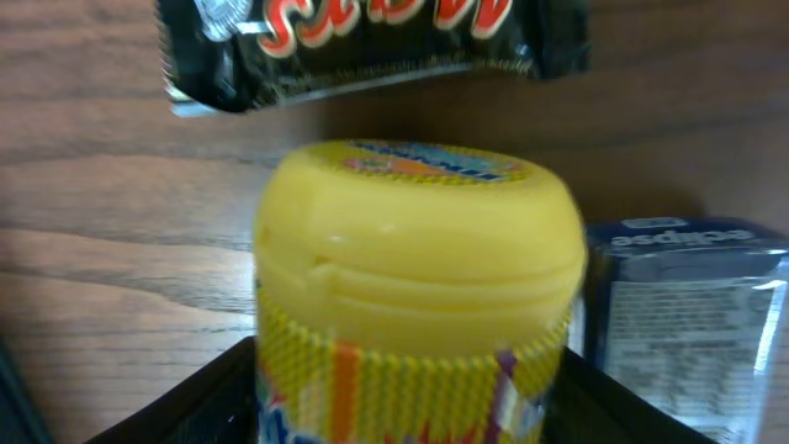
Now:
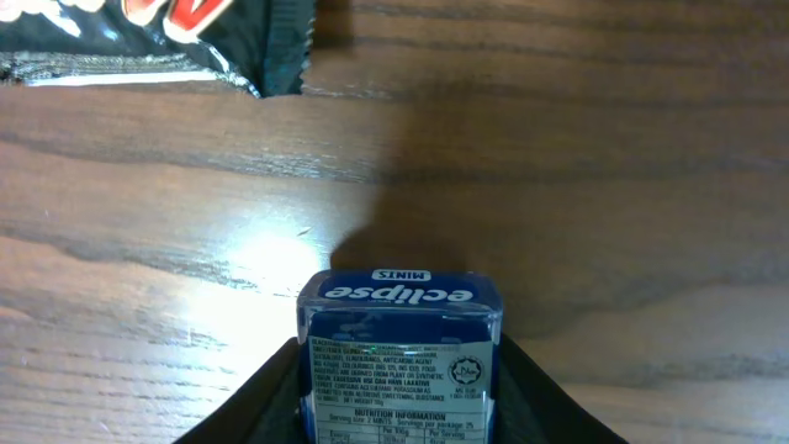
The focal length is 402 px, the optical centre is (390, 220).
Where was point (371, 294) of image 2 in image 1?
[654, 239]
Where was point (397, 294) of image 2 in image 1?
[678, 238]
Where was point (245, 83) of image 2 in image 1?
[530, 66]
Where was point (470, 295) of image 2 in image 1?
[749, 233]
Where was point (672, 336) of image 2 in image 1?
out of view
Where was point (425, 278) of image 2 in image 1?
[679, 223]
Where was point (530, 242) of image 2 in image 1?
[762, 175]
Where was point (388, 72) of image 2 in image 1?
[623, 37]
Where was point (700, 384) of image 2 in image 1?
out of view
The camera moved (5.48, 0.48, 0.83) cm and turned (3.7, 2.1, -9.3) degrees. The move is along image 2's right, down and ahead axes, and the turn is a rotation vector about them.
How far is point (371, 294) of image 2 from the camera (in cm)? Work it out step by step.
In image 1: (654, 239)
Lens distortion: small
Without the rotation = (654, 239) rotated by (-3.7, -2.1, 9.3) degrees = (627, 305)
Shift in x = 627 - 371 = 256 px
Pixels from centre = 627 - 390 = 237 px
Depth = (focal length * move right - pixels from centre * move ahead) / shift = (402 * 5.48 - 237 * 0.83) / 256 = (2202.96 - 196.71) / 256 = 2006.25 / 256 = 7.8 cm
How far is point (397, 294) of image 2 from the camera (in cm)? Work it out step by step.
In image 1: (678, 238)
Lens distortion: small
Without the rotation = (678, 238) rotated by (-3.7, -2.1, 9.3) degrees = (650, 308)
Shift in x = 650 - 397 = 253 px
Pixels from centre = 650 - 390 = 260 px
Depth = (focal length * move right - pixels from centre * move ahead) / shift = (402 * 5.48 - 260 * 0.83) / 253 = (2202.96 - 215.8) / 253 = 1987.16 / 253 = 7.9 cm
